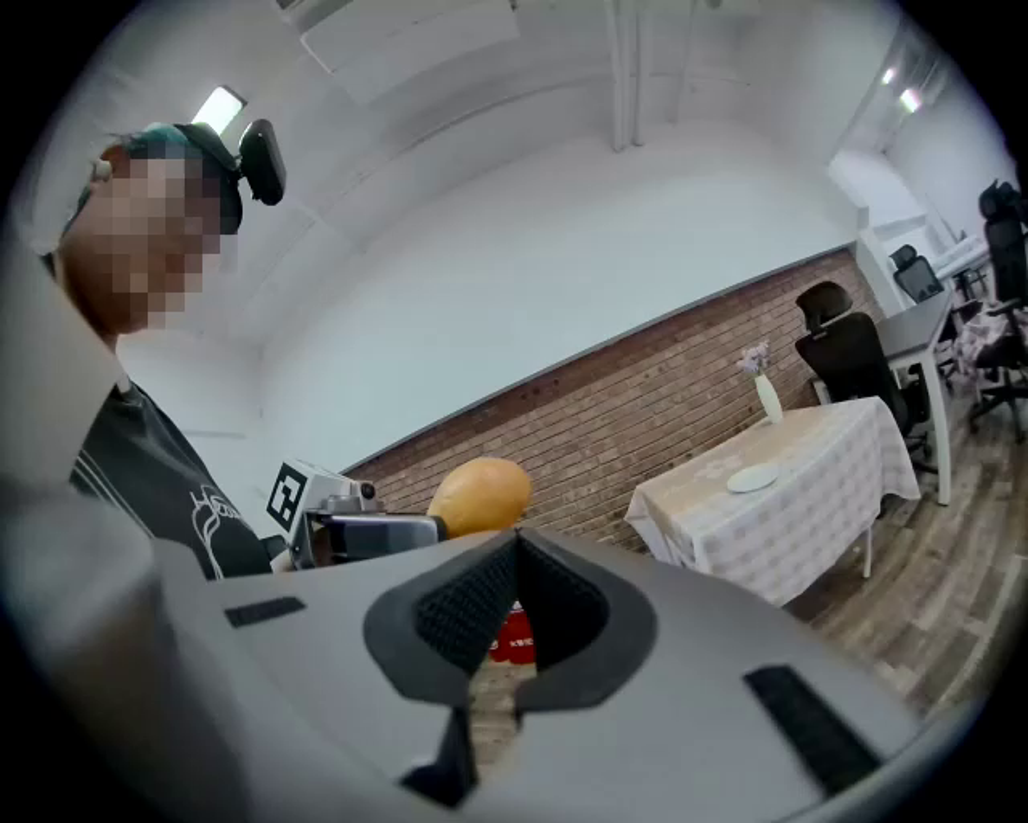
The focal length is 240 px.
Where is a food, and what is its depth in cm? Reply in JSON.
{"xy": [479, 494], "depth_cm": 16.8}
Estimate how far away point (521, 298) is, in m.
1.253
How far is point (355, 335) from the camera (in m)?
1.507
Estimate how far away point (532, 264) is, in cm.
125.8
